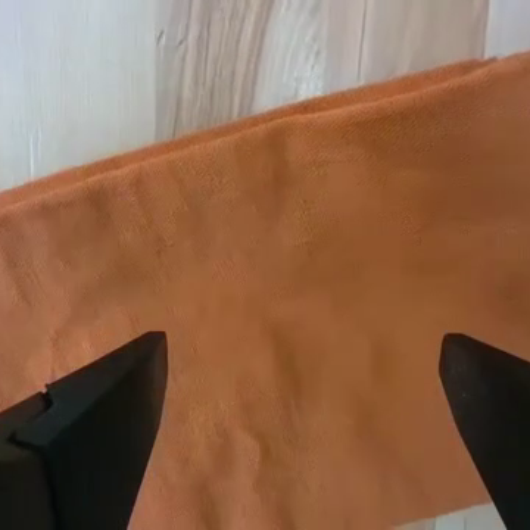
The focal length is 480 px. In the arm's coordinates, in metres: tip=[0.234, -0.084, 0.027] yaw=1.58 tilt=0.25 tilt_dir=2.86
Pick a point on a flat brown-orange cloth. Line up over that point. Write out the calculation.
Flat brown-orange cloth: at (274, 295)
Spot straight below the gripper: (295, 331)
Error right in the image ≈ -0.006 m
Error up in the image ≈ 0.010 m
Image right, in the arm's axes = (cos(yaw), sin(yaw)) = (cos(1.58), sin(1.58)) = (-0.009, 1.000)
Image up, in the arm's axes = (-sin(yaw), cos(yaw)) = (-1.000, -0.009)
Move = error right × image right + error up × image up = -0.006 × (-0.009, 1.000) + 0.010 × (-1.000, -0.009) = (-0.010, -0.006) m
Target = tip + move = (0.234, -0.084) + (-0.010, -0.006) = (0.224, -0.090) m
Distance to move = √((-0.010)² + (-0.006)²) = 0.012 m
Lined up before moving (within 0.02 m)? 0.012 < 0.02, so yes
